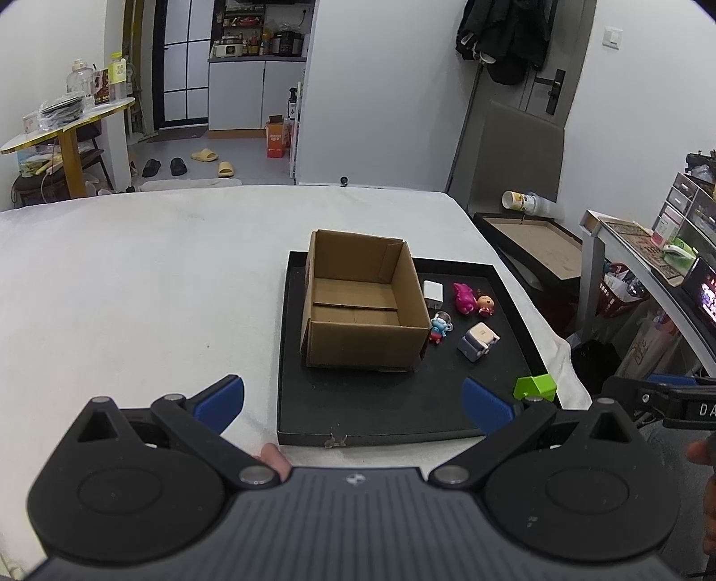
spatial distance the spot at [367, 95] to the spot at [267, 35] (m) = 1.72
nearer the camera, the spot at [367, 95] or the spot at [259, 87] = spot at [367, 95]
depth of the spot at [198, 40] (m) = 2.22
